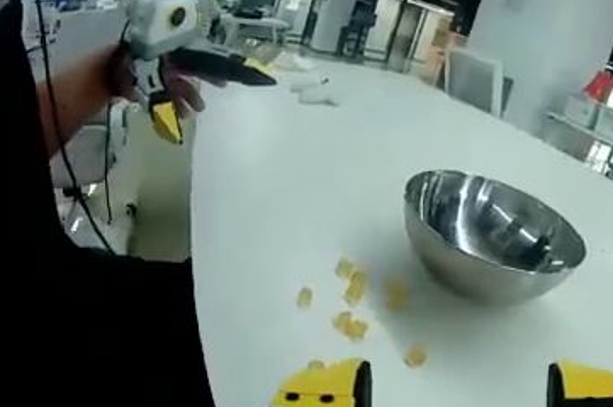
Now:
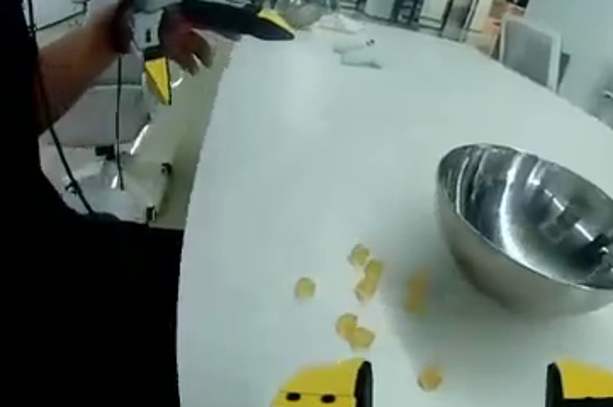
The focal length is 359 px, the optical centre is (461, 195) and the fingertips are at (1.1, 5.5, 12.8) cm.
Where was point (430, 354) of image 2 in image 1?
[412, 341]
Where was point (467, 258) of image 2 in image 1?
[435, 263]
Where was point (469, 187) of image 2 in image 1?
[429, 206]
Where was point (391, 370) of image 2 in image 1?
[383, 354]
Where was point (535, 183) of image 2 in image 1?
[484, 200]
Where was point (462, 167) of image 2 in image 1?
[423, 190]
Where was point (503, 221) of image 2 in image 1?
[460, 233]
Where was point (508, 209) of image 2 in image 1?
[463, 223]
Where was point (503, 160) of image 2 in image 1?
[455, 182]
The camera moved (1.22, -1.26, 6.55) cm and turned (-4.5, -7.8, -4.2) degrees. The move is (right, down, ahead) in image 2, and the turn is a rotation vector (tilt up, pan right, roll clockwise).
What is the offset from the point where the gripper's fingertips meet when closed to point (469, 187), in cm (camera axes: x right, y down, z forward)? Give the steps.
In image 1: (429, 206)
Lens distortion: small
Without the rotation = (429, 206) rotated by (4.5, 7.8, 4.2) degrees = (478, 177)
Shift in y = 177 − 187 = -10 px
Pixels from centre = 177 − 195 = -18 px
Depth = (focal length × move down − pixels from centre × move ahead) / shift = (359 × (-1.26) − (-18) × 6.55) / (-10) = (-452.34 − (-117.9)) / (-10) = -334.44 / (-10) = 33.4 cm
Right of the camera = (x − centre x) × depth / focal length = (469 − 461) × 33.4 / 359 = 0.7 cm
Down from the camera = (y − centre y) × depth / focal length = (187 − 195) × 33.4 / 359 = -0.7 cm
From the fingertips = (right, down, depth) − fingertips = (0.7, -0.7, 33.4) − (1.1, 5.5, 12.8) = (-0.4, -6.2, 20.6) cm
Between the fingers? no
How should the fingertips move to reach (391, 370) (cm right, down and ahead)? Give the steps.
In image 1: (383, 354)
Lens distortion: large, but it has little effect on this depth
Without the rotation = (383, 354) rotated by (4.5, 7.8, 4.2) degrees = (425, 314)
Shift in y = 314 − 370 = -56 px
Pixels from centre = 314 − 195 = 119 px
Depth = (focal length × move down − pixels from centre × move ahead) / shift = (359 × (-1.26) − 119 × 6.55) / (-56) = (-452.34 − 779.45) / (-56) = -1231.79 / (-56) = 22.0 cm
Right of the camera ≈ -4.8 cm
Down from the camera ≈ 12.0 cm
From the fingertips = (right, down, depth) − fingertips = (-4.8, 12.0, 22.0) − (1.1, 5.5, 12.8) = (-5.9, 6.5, 9.2) cm
Between the fingers? no
